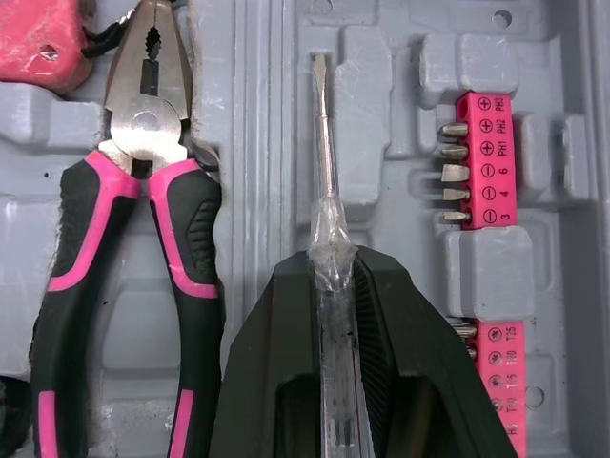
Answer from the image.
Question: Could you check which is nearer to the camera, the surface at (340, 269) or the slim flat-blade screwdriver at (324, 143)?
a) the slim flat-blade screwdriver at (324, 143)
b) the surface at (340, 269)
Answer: b

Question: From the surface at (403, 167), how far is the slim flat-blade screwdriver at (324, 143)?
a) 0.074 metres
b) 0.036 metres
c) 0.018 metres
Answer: b

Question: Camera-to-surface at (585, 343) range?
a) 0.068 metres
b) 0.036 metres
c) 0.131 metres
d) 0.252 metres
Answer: c

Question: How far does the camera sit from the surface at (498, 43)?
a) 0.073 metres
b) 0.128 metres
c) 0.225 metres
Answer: b

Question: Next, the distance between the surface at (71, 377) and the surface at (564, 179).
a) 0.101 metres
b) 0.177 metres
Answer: b

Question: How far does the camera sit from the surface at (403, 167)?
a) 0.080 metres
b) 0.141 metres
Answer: b

